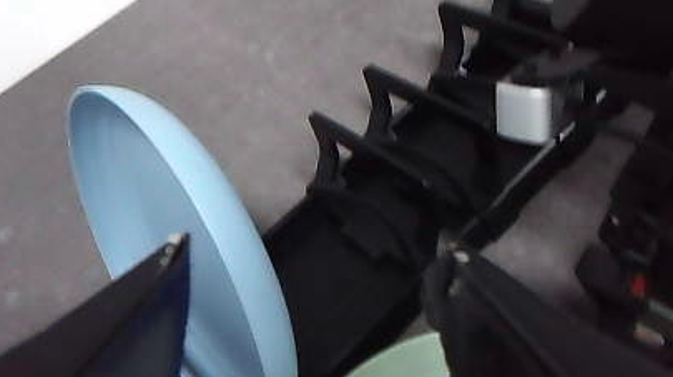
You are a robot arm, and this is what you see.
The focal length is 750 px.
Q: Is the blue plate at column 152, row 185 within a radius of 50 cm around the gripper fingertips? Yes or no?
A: Yes.
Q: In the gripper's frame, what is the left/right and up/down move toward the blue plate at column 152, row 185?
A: Left: 8.9 cm, then down: 11.2 cm.
